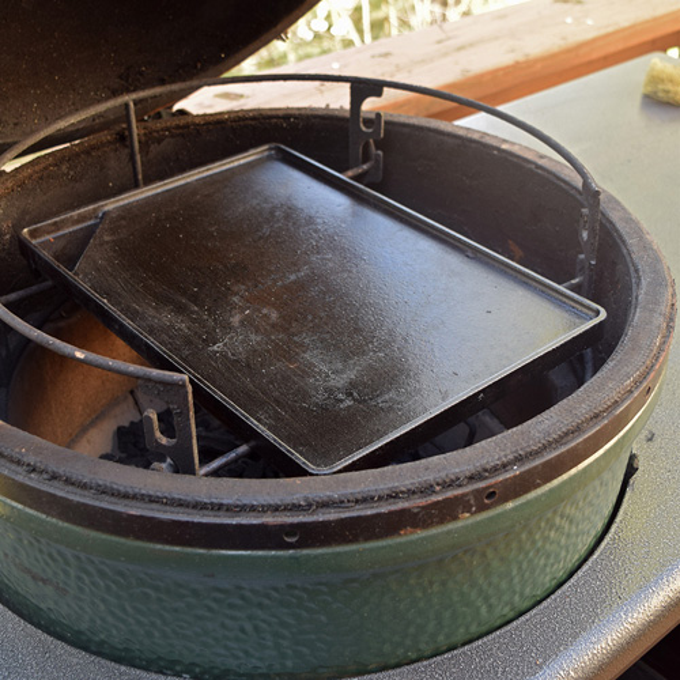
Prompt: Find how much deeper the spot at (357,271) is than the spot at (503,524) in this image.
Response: ~226 mm.

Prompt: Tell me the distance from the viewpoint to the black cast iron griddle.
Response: ~1011 mm.

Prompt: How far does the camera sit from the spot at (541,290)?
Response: ~997 mm.

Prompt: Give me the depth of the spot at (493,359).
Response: ~929 mm.

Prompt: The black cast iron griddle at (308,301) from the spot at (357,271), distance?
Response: ~55 mm.

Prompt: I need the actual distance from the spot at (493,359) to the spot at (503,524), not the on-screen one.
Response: ~147 mm.

